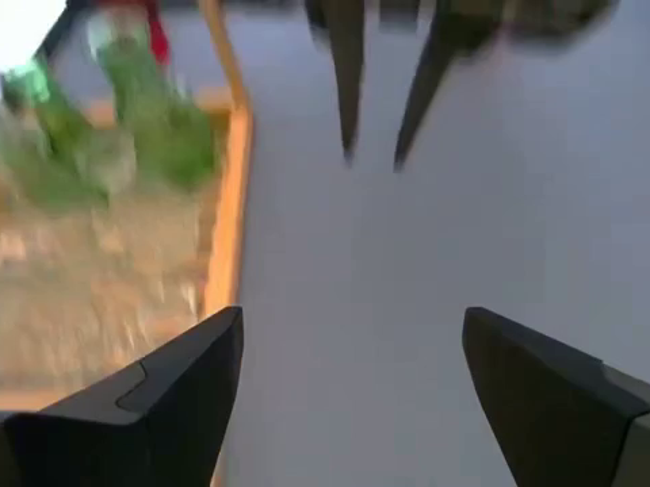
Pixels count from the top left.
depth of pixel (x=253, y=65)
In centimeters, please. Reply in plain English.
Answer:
The range from the camera to pixel (x=253, y=65) is 47.0cm.
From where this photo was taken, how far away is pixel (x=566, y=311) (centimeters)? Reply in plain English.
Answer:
Measured from the camera, pixel (x=566, y=311) is 29.9cm away.
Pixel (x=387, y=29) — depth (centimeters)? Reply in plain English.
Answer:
Pixel (x=387, y=29) appears at a camera distance of 47.8cm.
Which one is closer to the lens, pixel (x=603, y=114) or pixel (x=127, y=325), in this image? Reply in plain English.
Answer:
Of pixel (x=603, y=114) and pixel (x=127, y=325), nearest the camera position is pixel (x=127, y=325).
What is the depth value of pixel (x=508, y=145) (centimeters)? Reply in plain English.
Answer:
The distance between the lens and pixel (x=508, y=145) is 37.8cm.
